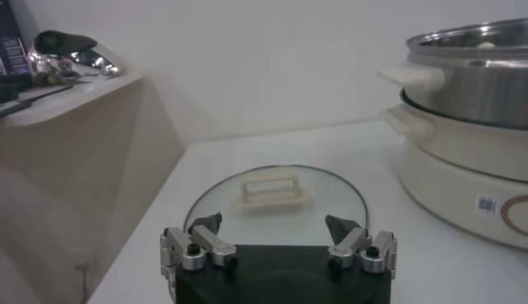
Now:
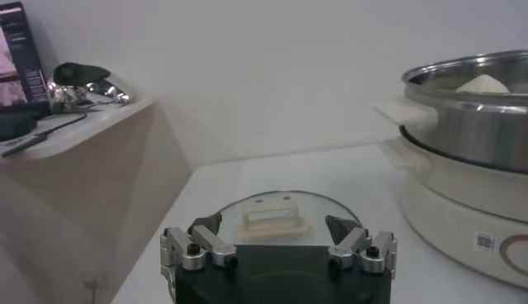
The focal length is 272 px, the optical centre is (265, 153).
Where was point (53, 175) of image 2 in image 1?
[38, 154]
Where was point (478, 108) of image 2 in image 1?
[486, 65]
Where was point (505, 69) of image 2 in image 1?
[508, 38]
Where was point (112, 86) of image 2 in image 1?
[100, 57]
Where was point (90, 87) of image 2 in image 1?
[76, 58]
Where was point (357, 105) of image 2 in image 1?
[354, 80]
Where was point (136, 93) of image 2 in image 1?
[126, 66]
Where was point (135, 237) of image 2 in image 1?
[126, 218]
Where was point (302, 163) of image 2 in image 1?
[298, 139]
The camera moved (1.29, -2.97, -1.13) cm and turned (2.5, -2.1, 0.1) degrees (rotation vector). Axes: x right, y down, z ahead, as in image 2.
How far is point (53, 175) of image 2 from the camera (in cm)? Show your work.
Same point in image 1: (38, 154)
Lens distortion: small
Corrected for the turn = (38, 154) rotated by (-2.5, 2.1, -0.1) degrees = (54, 166)
Shift in y = 166 - 175 = -9 px, too small to triangulate
Depth ≈ 81.9 cm
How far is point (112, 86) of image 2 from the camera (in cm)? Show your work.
Same point in image 1: (100, 57)
Lens distortion: small
Corrected for the turn = (100, 57) rotated by (-2.5, 2.1, -0.1) degrees = (115, 72)
Shift in y = 72 - 86 = -14 px
Pixels from centre = 72 - 153 = -81 px
Depth = (focal length · move down - pixels from centre · move ahead) / shift = (272 · (-2.97) - (-81) · (-1.13)) / (-14) = (-807.84 - 91.53) / (-14) = -899.37 / (-14) = 64.2 cm
